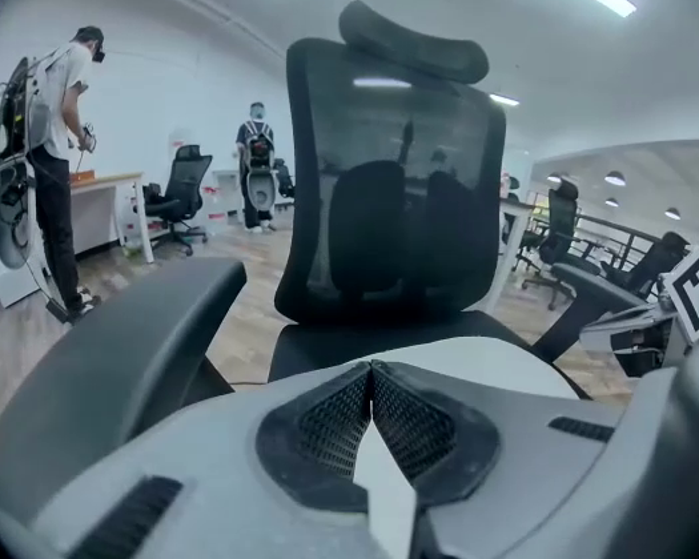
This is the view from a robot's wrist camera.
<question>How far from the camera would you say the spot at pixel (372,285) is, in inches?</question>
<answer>14.3</answer>
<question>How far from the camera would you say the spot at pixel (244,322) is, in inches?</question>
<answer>38.1</answer>
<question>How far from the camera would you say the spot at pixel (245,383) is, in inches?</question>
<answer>27.1</answer>
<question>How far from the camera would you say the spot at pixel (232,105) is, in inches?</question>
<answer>84.8</answer>
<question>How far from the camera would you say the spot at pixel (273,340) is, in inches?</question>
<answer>35.3</answer>
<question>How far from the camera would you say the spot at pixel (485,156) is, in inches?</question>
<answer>13.5</answer>
